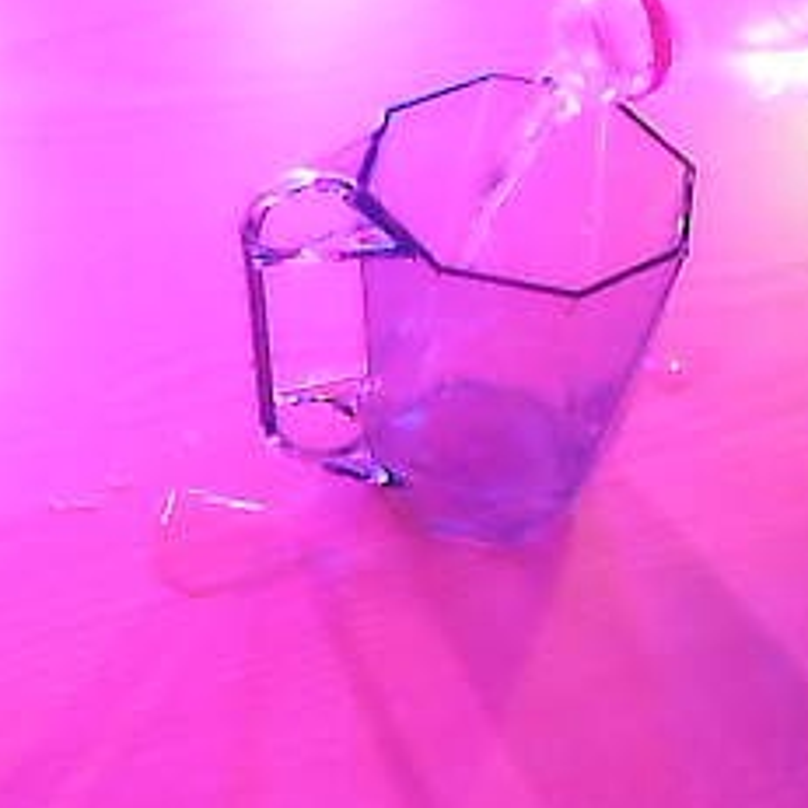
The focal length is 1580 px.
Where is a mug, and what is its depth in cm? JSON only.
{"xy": [452, 288], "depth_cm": 35.5}
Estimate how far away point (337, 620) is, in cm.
41.0
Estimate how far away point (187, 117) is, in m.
0.550
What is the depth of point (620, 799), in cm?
38.1
